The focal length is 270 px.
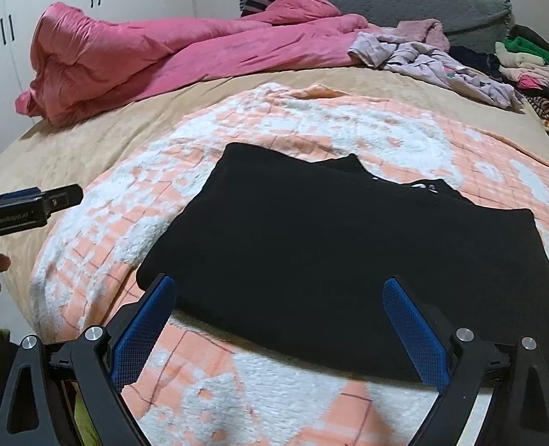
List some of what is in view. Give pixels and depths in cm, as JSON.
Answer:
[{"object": "black garment", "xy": [342, 259], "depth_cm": 23.4}, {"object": "orange-and-white fleece blanket", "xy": [325, 410], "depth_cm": 15.4}]

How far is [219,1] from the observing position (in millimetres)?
1871

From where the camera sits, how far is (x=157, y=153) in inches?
15.27

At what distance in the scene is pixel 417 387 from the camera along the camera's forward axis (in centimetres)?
15.3

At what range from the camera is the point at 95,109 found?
63.6cm

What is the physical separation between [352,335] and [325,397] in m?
0.054

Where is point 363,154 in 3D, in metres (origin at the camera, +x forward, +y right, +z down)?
(0.369, 0.133, -0.101)

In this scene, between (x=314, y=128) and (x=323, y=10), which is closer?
(x=314, y=128)

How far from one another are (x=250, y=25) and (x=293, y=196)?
127.6 cm

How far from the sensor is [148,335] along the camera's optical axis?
8.6 centimetres

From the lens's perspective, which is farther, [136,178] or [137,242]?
[136,178]

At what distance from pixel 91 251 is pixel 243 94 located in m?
0.489

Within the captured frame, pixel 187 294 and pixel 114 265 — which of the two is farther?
pixel 114 265

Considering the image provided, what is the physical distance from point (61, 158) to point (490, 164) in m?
0.901

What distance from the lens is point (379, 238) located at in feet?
0.812

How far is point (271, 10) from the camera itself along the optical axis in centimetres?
134.7

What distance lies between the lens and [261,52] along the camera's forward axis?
0.756 m

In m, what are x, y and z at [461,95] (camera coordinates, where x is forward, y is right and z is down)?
(0.644, 0.632, -0.418)
